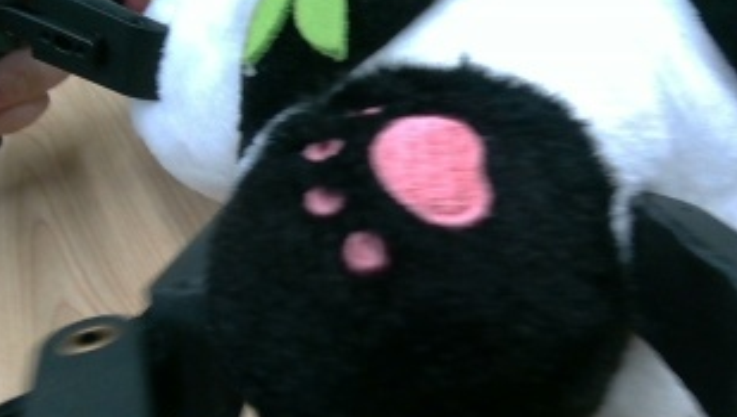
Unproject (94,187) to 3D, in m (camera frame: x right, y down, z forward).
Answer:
(-0.134, -0.011, 0.265)

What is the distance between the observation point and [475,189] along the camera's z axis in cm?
7.8

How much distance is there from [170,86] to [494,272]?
122 mm

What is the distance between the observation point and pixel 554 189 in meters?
0.079

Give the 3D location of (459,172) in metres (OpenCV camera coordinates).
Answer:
(0.014, -0.006, 0.078)

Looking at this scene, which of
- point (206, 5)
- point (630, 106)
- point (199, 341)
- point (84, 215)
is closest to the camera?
point (199, 341)

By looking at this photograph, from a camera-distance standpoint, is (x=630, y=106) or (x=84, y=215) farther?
(x=84, y=215)

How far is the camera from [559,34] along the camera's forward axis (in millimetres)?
94

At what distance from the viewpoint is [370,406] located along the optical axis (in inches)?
2.92

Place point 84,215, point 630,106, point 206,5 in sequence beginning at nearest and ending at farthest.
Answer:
point 630,106 < point 206,5 < point 84,215

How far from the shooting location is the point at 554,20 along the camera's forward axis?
95mm

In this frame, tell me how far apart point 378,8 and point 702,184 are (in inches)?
2.89

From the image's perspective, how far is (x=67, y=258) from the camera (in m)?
0.237

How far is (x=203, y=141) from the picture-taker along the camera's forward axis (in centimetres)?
15.7

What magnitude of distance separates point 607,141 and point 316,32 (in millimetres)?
60

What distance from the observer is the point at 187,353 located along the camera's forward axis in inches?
2.69

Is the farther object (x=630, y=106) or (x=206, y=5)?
(x=206, y=5)

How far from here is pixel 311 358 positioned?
0.243ft

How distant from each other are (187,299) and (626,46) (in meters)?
0.087

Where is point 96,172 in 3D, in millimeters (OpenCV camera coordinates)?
(-136, -18, 273)

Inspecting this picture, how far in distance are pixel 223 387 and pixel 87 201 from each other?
224mm
